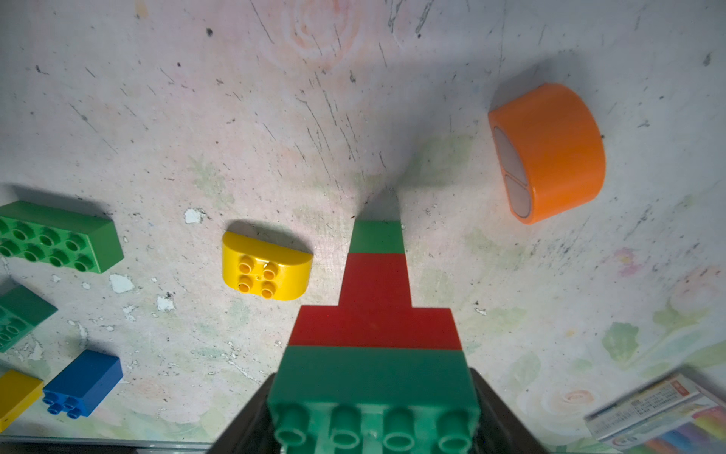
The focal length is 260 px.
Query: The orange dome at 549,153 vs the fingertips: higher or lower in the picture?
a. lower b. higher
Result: b
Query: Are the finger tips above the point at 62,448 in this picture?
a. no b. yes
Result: b
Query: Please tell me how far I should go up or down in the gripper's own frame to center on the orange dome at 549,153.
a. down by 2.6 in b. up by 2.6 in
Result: b
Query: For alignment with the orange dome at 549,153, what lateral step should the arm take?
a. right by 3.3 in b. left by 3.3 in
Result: a
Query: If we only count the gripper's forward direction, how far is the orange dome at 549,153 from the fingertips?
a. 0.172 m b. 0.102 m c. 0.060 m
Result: c
